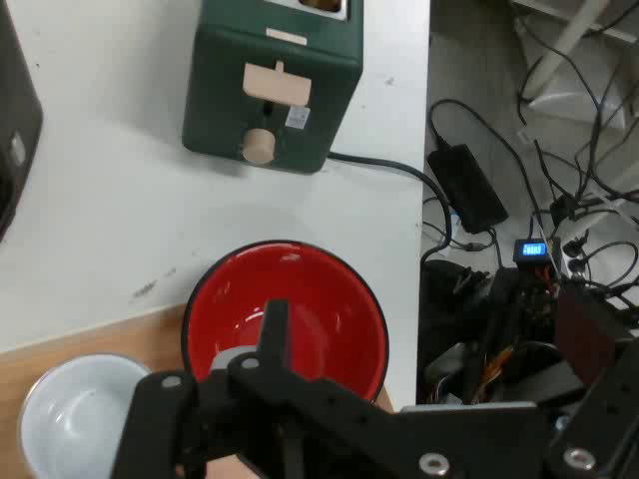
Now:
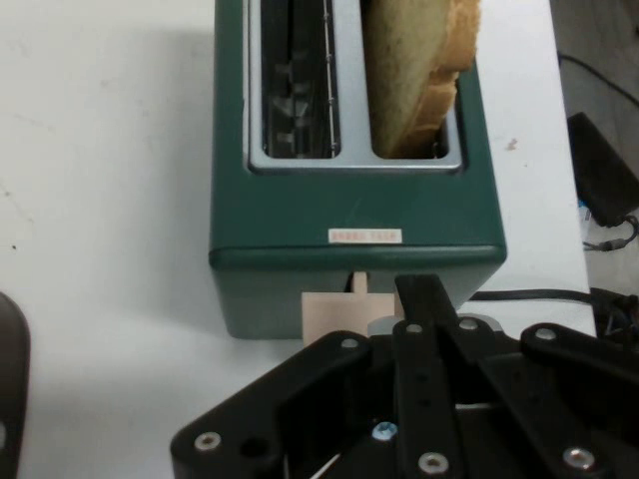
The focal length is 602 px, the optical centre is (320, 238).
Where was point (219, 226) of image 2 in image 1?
[205, 14]
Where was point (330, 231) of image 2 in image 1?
[267, 29]
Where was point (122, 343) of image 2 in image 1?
[106, 137]
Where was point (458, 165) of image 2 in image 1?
[344, 17]
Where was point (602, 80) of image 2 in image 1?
[485, 125]
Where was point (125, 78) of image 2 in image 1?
out of view
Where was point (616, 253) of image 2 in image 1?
[476, 254]
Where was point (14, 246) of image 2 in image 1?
[37, 64]
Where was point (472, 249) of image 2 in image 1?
[344, 59]
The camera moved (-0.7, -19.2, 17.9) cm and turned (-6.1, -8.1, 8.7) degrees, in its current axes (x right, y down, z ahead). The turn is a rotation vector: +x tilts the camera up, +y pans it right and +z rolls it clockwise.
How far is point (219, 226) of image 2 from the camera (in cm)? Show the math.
In image 1: (205, 14)
Lens distortion: small
Corrected for the turn = (205, 14) rotated by (6.1, 8.1, -8.7) degrees = (250, -42)
Parallax in y = -42 − 226 = -268 px
Pixels from centre = -42 − 238 = -280 px
Depth = (focal length × move down − pixels from centre × move ahead) / parallax = (602 × (-19.2) − (-280) × 17.9) / (-268) = (-11558.4 − (-5012)) / (-268) = -6546.4 / (-268) = 24.4 cm
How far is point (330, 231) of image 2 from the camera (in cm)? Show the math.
In image 1: (267, 29)
Lens distortion: small
Corrected for the turn = (267, 29) rotated by (6.1, 8.1, -8.7) degrees = (314, -40)
Parallax in y = -40 − 231 = -271 px
Pixels from centre = -40 − 238 = -278 px
Depth = (focal length × move down − pixels from centre × move ahead) / parallax = (602 × (-19.2) − (-278) × 17.9) / (-271) = (-11558.4 − (-4976.2)) / (-271) = -6582.2 / (-271) = 24.3 cm
